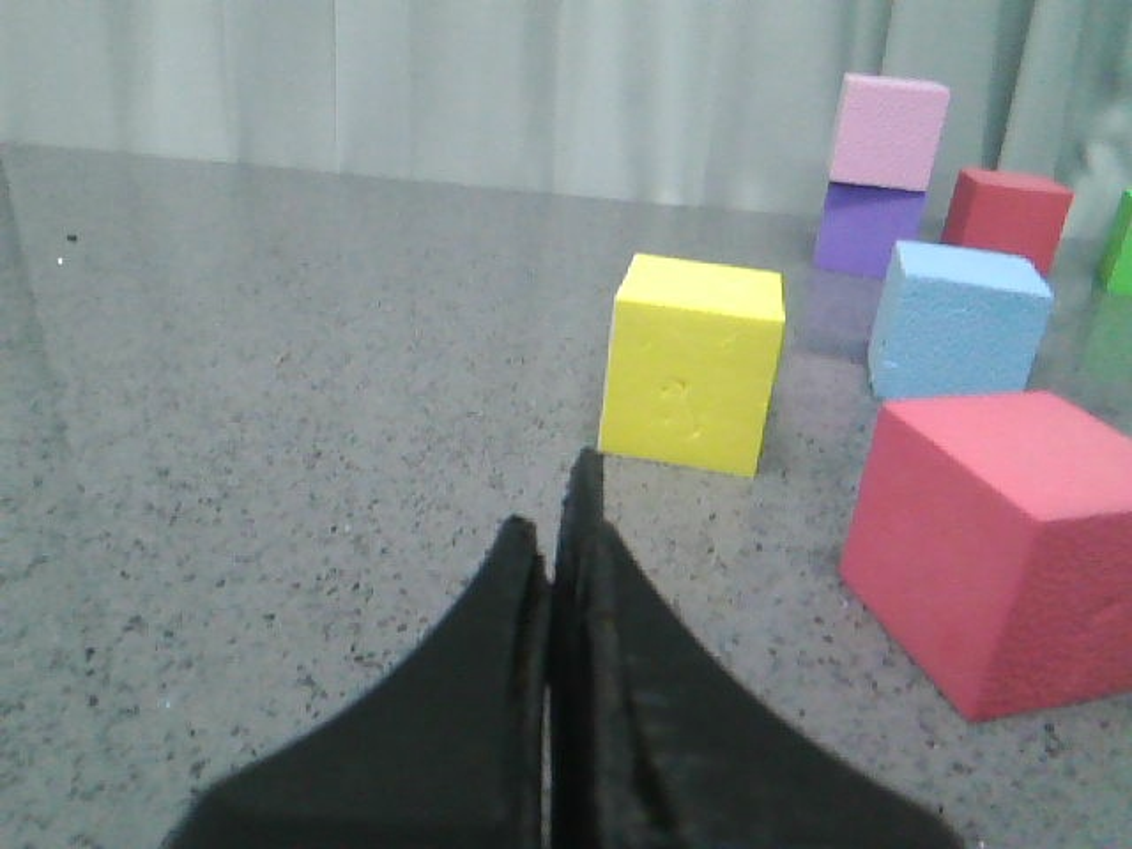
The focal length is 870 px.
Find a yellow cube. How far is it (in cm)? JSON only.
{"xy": [690, 363], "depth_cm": 31.1}
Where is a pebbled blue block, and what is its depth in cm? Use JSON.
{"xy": [956, 319], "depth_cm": 37.8}
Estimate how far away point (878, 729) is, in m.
0.21
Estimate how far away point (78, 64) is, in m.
0.72
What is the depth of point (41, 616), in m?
0.23
